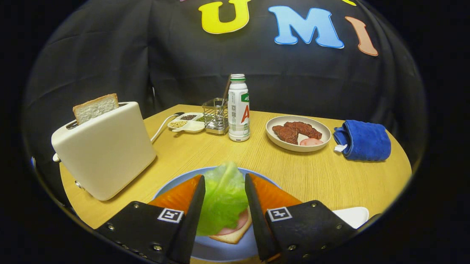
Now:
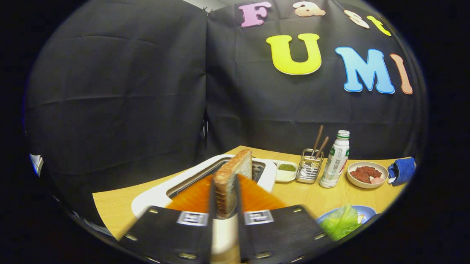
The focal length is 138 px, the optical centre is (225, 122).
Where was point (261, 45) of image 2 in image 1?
[194, 13]
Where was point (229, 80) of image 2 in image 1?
[165, 48]
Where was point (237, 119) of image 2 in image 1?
[173, 82]
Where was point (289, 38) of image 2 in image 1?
[220, 3]
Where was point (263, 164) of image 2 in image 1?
[127, 104]
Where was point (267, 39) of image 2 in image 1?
[200, 7]
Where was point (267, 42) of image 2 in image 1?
[199, 10]
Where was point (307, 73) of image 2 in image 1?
[233, 30]
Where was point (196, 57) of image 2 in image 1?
[137, 32]
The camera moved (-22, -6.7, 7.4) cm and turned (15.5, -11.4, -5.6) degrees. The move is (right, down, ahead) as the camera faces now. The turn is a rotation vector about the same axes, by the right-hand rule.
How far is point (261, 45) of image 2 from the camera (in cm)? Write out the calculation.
Match in image 1: (194, 13)
Lens distortion: too large to triangulate
Depth by eye ≈ 72.9 cm
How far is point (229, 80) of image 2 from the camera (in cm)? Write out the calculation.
Match in image 1: (165, 48)
Lens distortion: too large to triangulate
Depth by eye ≈ 88.3 cm
